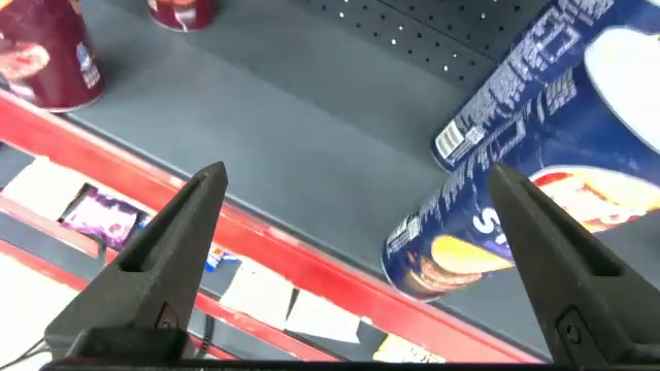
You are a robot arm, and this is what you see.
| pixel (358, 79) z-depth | 40.2 centimetres |
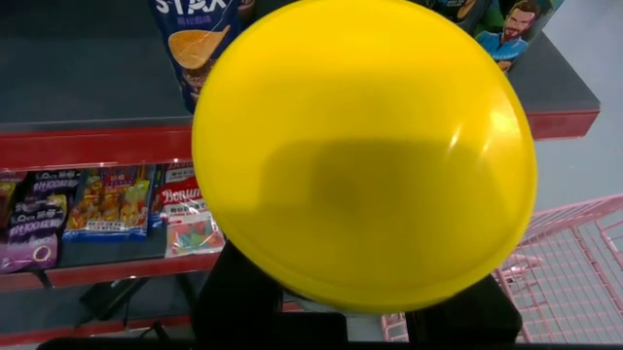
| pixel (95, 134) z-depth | 32.3 centimetres |
